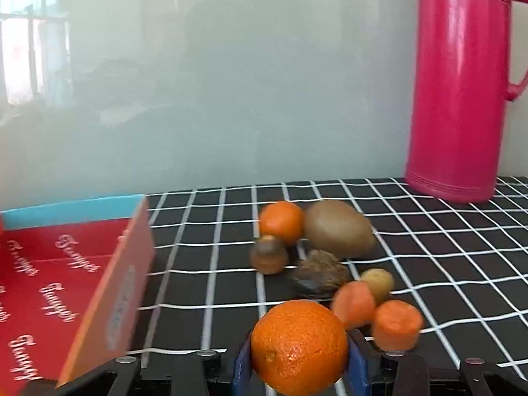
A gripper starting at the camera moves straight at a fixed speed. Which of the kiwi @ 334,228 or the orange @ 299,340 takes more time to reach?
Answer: The kiwi
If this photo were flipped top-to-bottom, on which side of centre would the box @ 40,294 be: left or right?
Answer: Left
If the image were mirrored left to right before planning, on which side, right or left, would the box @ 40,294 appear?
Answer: Right
